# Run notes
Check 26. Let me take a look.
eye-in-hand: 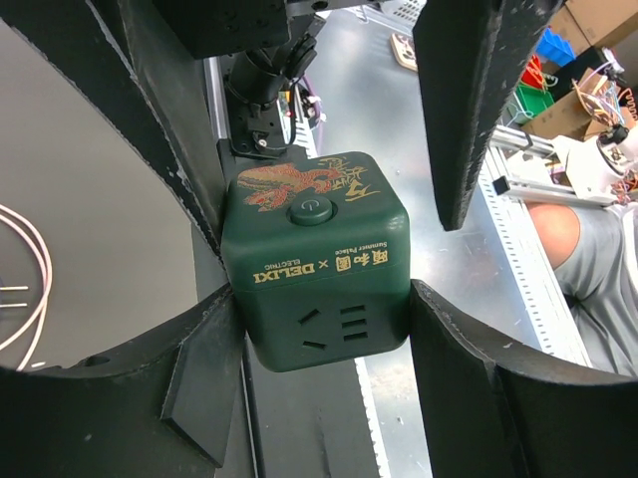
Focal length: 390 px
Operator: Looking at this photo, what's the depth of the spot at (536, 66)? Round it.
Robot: I'd estimate 290 cm.
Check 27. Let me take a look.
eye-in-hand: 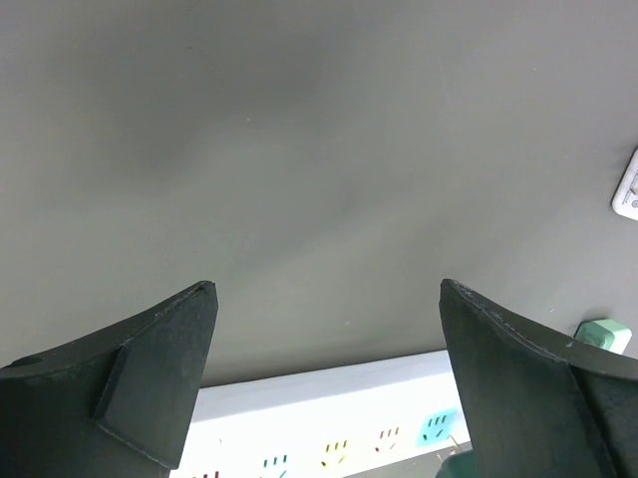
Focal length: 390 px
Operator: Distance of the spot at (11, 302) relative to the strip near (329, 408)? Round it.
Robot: Somewhere around 18 cm.
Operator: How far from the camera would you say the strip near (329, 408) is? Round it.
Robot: Estimated at 24 cm.
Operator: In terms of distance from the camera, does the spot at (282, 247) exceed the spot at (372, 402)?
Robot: no
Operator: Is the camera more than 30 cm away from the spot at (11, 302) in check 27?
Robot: no
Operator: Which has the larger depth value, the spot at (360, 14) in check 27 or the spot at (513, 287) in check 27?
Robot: The spot at (513, 287) in check 27 is deeper.
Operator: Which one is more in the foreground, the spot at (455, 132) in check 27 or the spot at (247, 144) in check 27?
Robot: That would be the spot at (247, 144) in check 27.
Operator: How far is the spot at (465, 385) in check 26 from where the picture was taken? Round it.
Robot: About 8 cm.
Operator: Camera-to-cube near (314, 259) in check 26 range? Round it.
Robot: 11 cm, roughly.
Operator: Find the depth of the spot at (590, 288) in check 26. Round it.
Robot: It's roughly 86 cm from the lens.
